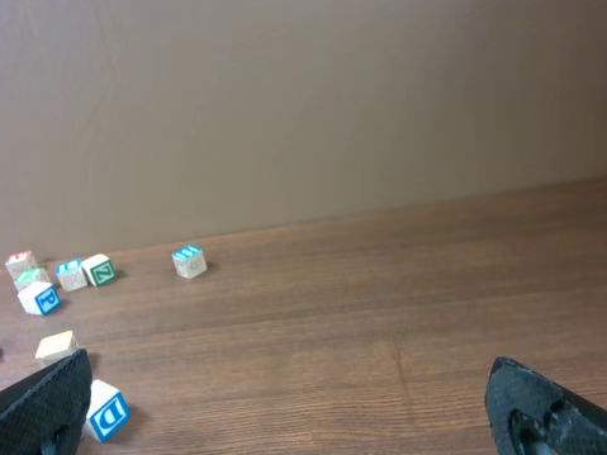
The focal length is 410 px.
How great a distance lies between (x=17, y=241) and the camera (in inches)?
24.69

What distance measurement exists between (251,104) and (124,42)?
17.9 centimetres

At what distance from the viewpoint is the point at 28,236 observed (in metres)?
0.62

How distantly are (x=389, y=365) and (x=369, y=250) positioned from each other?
7.93 inches

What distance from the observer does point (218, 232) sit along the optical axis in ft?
2.09

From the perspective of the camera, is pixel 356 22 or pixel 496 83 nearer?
pixel 356 22

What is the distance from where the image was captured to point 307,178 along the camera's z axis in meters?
0.61

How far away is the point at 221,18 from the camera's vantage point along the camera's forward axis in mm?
514

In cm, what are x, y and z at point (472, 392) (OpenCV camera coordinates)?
(12.6, 12.3, 31.1)

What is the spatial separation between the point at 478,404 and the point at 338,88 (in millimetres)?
416

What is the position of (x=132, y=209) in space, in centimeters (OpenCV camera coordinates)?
(-26.1, -2.7, 61.5)

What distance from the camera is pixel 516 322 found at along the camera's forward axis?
37.3 cm

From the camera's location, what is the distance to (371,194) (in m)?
0.63

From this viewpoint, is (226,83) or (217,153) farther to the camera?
(217,153)

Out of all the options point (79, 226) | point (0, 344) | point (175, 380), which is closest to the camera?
point (175, 380)

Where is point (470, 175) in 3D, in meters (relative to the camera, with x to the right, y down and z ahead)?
(0.249, -0.078, 0.622)

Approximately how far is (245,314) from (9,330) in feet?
0.95

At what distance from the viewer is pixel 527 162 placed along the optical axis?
61.8 cm

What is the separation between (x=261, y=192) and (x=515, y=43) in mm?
397

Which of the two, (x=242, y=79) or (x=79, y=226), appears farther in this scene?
(x=79, y=226)

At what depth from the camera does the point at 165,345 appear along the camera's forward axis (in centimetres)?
40.9

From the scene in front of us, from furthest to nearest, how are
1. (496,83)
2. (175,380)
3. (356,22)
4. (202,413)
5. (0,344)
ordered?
(496,83) → (356,22) → (0,344) → (175,380) → (202,413)

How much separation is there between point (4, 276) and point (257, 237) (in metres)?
0.39
